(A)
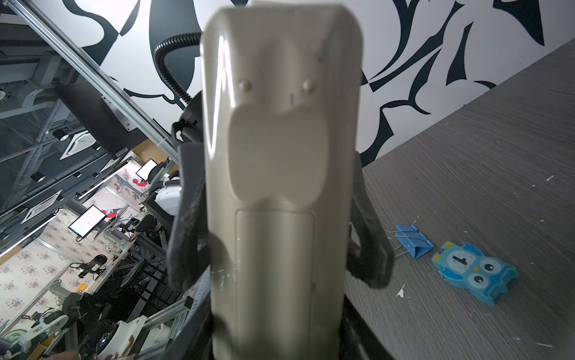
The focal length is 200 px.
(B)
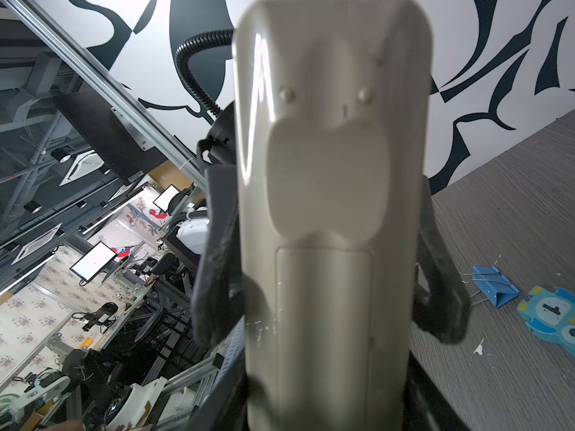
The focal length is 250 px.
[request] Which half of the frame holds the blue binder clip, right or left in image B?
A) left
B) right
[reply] B)
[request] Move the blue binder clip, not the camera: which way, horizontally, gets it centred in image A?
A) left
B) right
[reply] A)
